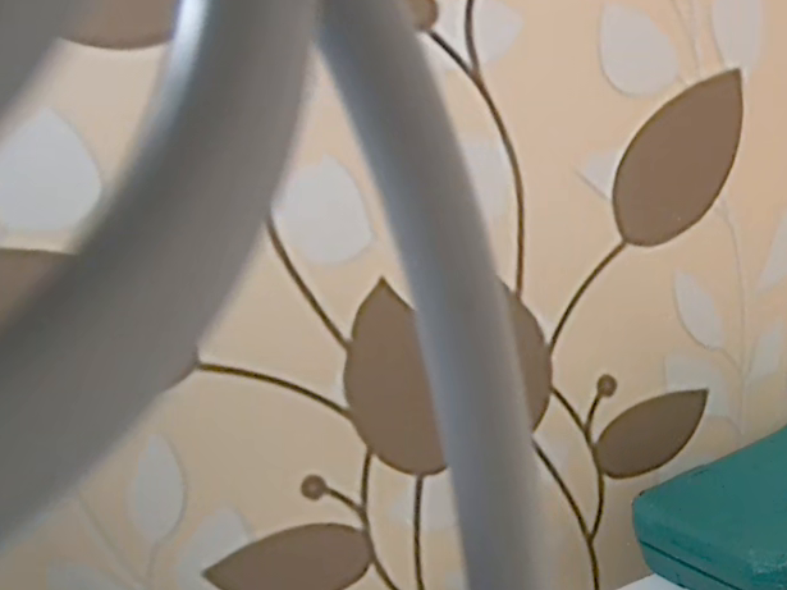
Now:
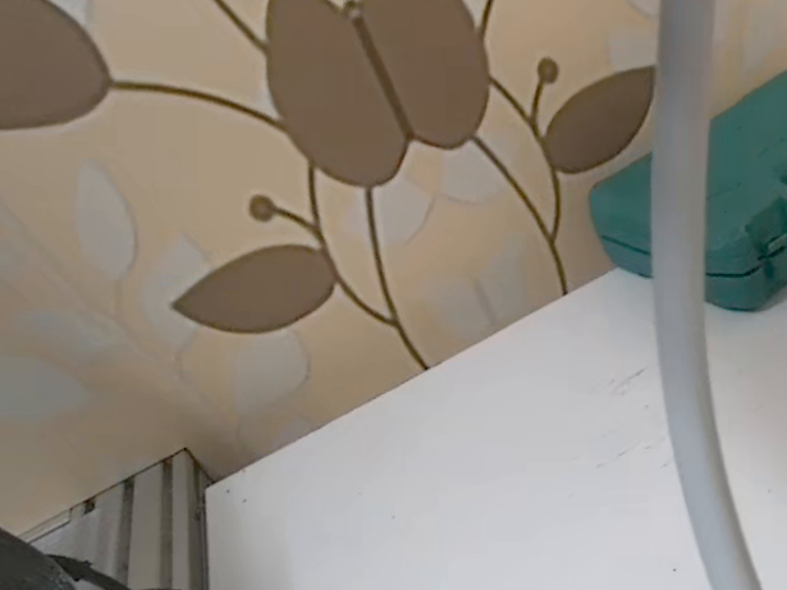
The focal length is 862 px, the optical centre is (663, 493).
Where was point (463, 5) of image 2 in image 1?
[537, 324]
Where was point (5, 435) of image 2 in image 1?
out of view
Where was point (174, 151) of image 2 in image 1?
[240, 429]
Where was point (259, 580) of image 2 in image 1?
out of view
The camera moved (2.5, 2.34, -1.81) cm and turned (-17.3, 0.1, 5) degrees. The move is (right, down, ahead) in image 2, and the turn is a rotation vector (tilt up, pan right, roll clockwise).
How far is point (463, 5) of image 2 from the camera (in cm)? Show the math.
Match in image 1: (537, 324)
Lens distortion: small, but non-square pixels can throw off triangulation
Depth: about 62.9 cm
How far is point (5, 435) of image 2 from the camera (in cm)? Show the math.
Match in image 1: out of view, so can't triangulate
Depth: about 61.3 cm
